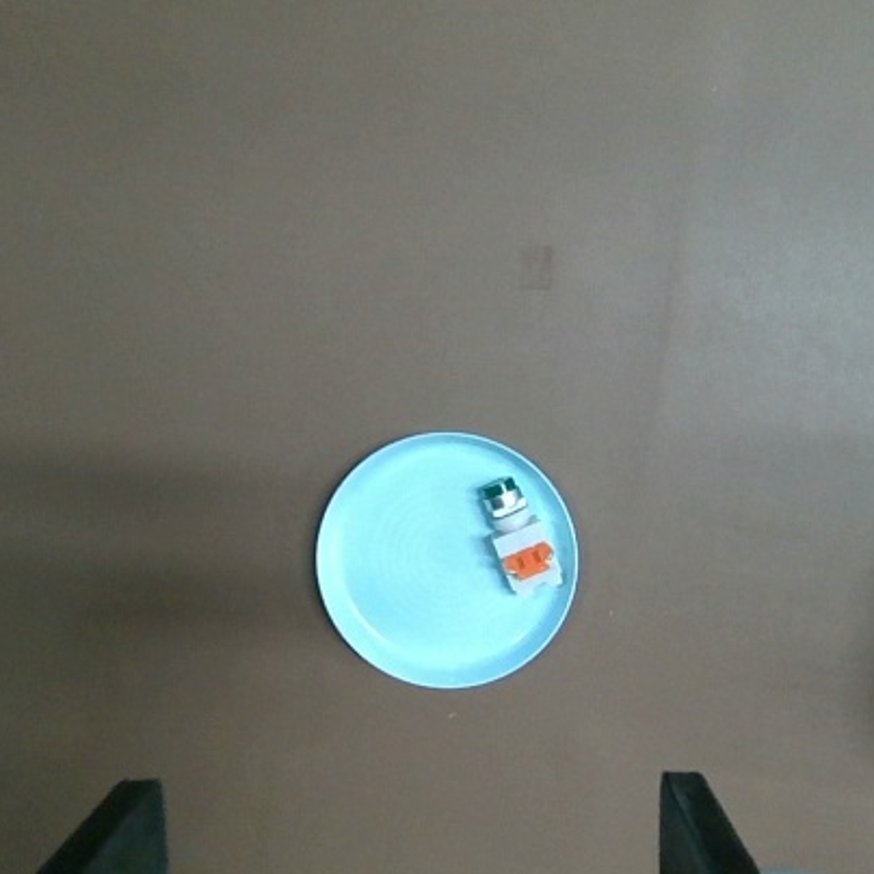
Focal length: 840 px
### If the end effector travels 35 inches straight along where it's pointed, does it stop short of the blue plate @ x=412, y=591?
No.

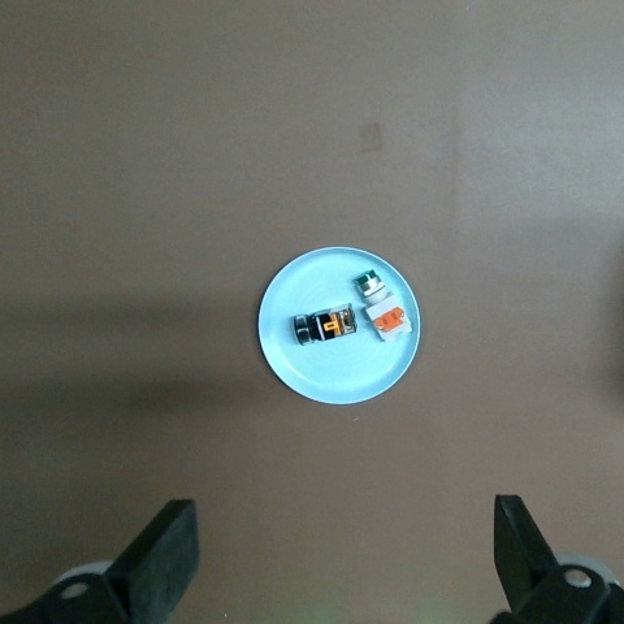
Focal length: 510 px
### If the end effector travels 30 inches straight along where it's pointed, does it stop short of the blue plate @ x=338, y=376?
No.

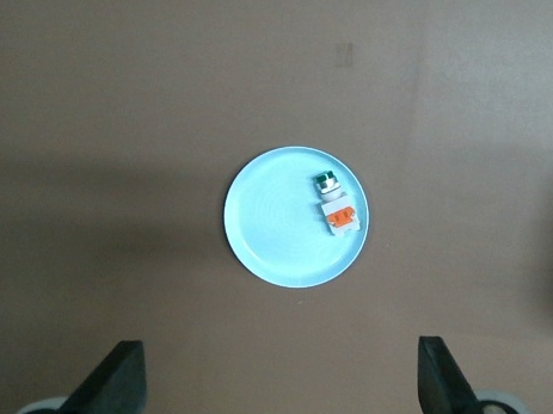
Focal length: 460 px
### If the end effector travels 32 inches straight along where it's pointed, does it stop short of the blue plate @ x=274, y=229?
No.

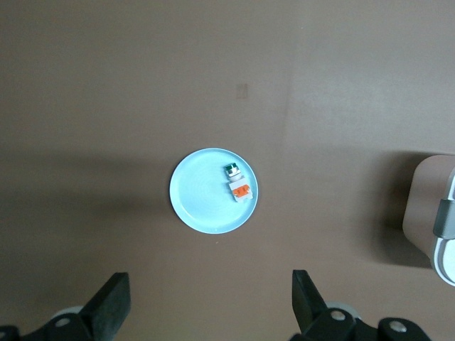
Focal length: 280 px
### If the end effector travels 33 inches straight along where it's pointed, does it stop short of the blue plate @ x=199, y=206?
No.

